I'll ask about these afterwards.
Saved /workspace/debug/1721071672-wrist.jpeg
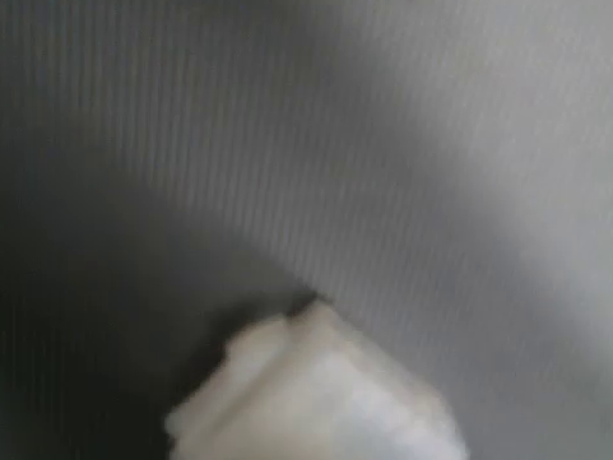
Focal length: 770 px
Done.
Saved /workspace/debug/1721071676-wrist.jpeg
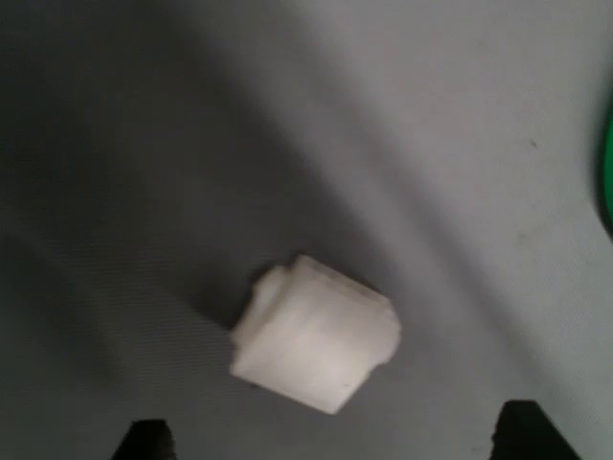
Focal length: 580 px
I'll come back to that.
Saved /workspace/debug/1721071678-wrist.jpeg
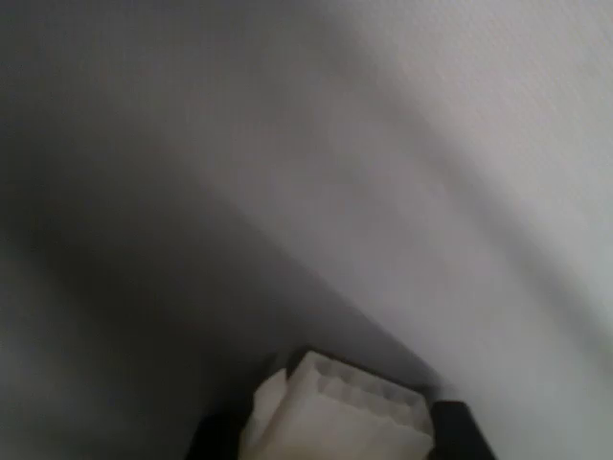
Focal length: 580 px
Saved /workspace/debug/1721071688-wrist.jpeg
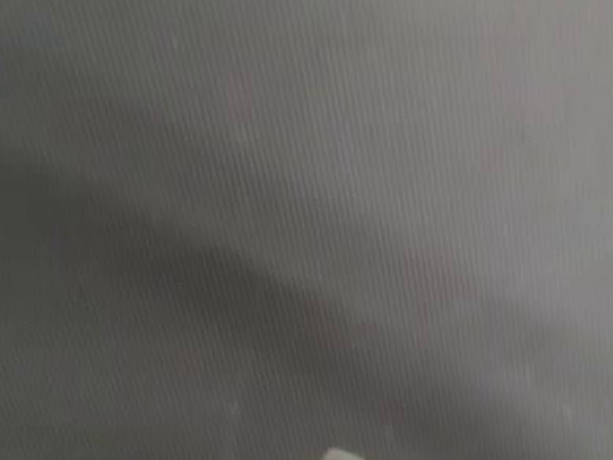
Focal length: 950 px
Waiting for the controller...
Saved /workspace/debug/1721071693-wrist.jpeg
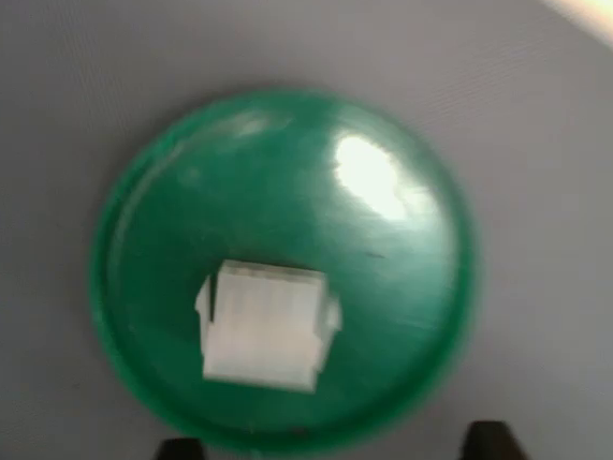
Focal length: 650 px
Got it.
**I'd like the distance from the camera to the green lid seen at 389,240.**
16.6 cm

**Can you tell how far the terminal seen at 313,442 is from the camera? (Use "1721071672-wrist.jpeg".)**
9.1 cm

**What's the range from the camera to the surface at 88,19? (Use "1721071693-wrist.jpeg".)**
15.2 cm

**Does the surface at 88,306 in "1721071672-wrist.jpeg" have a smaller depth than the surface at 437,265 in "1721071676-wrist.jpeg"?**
yes

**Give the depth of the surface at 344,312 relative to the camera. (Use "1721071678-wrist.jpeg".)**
10.8 cm

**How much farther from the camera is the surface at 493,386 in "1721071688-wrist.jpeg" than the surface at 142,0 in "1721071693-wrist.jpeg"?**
3.0 cm

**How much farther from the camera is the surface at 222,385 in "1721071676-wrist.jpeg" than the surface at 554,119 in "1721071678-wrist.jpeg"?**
3.9 cm

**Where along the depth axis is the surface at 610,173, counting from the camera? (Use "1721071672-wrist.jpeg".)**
9.3 cm

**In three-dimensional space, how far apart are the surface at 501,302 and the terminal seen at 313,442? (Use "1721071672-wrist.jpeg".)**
3.0 cm

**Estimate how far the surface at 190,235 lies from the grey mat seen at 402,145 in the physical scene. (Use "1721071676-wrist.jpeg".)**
4.5 cm

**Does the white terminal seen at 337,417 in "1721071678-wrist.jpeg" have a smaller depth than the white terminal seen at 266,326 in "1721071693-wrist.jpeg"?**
yes

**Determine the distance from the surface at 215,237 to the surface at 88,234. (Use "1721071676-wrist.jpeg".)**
2.4 cm

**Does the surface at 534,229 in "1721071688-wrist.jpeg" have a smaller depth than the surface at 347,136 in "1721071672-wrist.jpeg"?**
no

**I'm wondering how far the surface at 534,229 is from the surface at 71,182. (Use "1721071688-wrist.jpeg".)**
8.0 cm

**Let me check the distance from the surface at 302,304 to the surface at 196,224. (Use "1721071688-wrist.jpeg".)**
2.4 cm

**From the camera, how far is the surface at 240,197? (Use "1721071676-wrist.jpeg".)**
11.3 cm

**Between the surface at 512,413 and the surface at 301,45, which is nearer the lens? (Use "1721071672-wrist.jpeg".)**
the surface at 301,45

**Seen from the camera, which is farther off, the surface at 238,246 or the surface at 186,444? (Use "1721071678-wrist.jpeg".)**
the surface at 186,444

